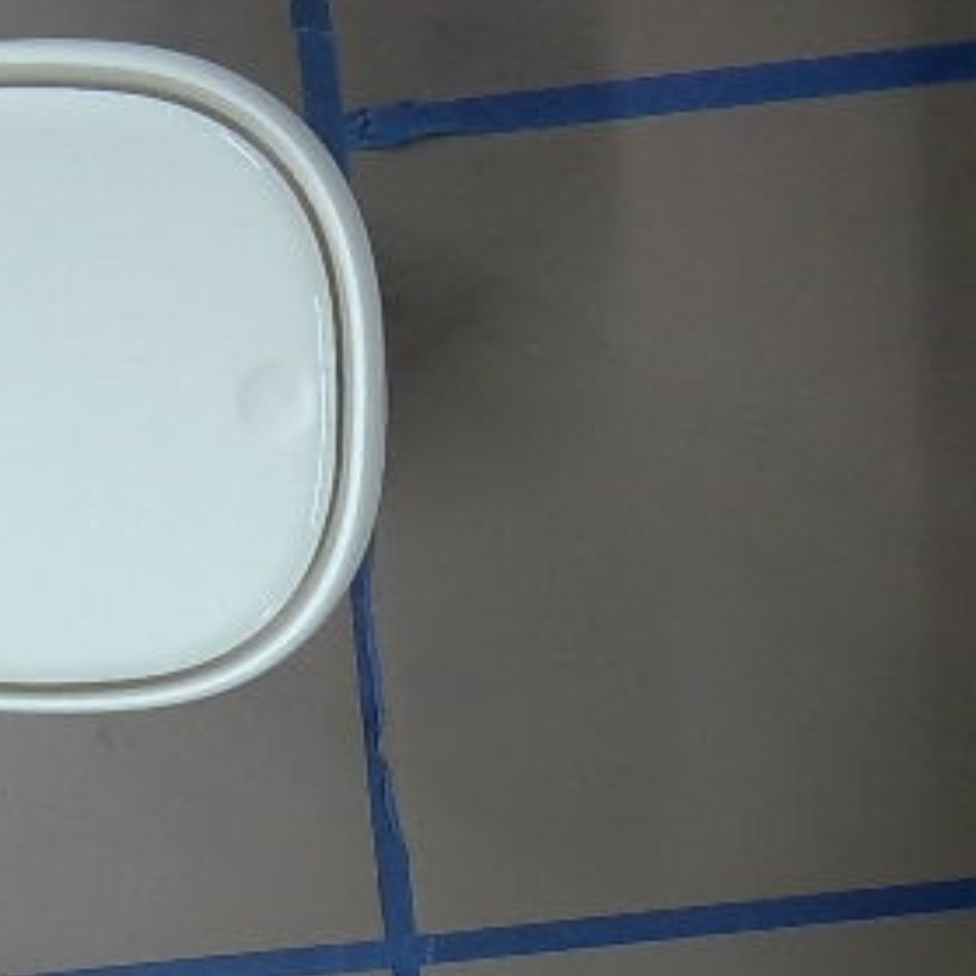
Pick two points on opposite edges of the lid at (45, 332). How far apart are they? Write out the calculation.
Actual size ≈ 12.8 cm
Edge pixels: (45, 43), (45, 708)
Size in pixels = 708 - 43 = 665 px
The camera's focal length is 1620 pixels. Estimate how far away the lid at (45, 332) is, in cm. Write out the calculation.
Depth = focal length · actual size / size in pixels = 1620 · 12.8 / 665 = 31.2 cm
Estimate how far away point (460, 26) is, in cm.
42.4
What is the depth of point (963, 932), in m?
0.496
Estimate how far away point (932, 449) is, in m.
0.456
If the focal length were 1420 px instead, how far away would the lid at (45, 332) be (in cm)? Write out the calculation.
Depth = focal length · actual size / size in pixels = 1420 · 12.8 / 665 = 27.3 cm
